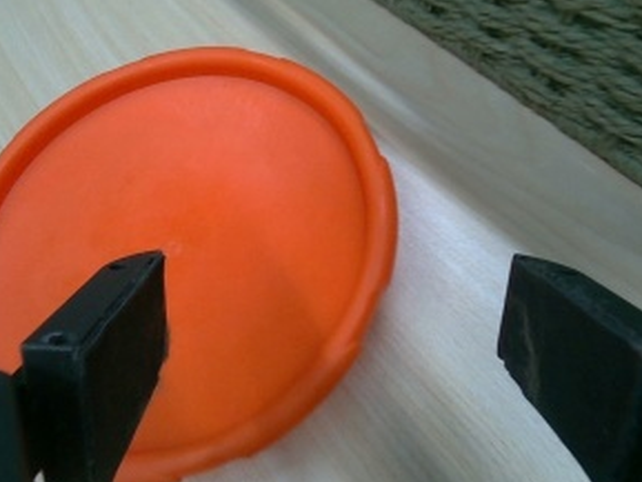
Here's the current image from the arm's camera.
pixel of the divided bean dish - Not in frame
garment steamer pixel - Garment steamer not visible
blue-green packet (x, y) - Not in frame
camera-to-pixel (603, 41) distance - 13.7 cm
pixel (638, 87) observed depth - 13.7 cm
